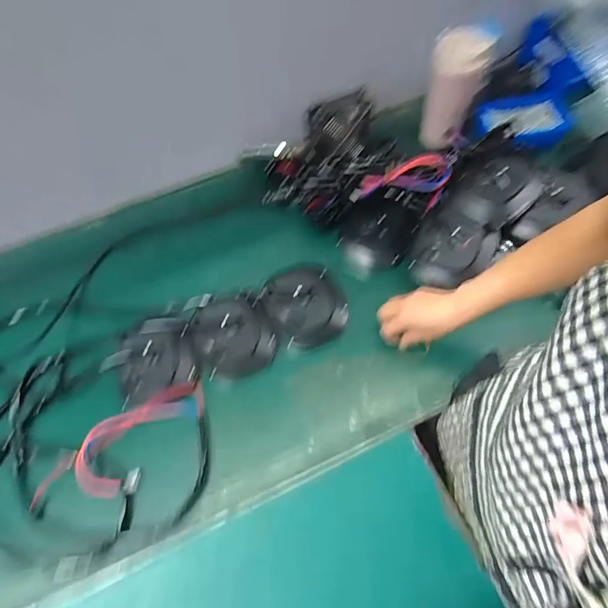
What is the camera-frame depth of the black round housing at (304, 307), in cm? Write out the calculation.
Edge pixels: (287, 268), (325, 343)
Physical size parallel to the image plane ≈ 13.3 cm
Apparent size = √((325 − 287)² + (343 − 268)²) = 84 px
Focal length ≈ 400 px
Distance from the camera = focal length × physical size / apparent size = 400 × 13.3 / 84 = 63.3 cm
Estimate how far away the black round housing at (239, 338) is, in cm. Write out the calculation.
Edge pixels: (191, 338), (276, 338)
Physical size parallel to the image plane ≈ 12.9 cm
Apparent size = 276 − 191 = 85 px
Distance from the camera = focal length × physical size / apparent size = 400 × 12.9 / 85 = 60.7 cm
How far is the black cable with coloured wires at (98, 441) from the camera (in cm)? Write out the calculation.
Edge pixels: (0, 453), (211, 453)
Physical size parallel to the image plane ≈ 28.3 cm
Apparent size = 211 − 0 = 211 px
Distance from the camera = focal length × physical size / apparent size = 400 × 28.3 / 211 = 53.6 cm
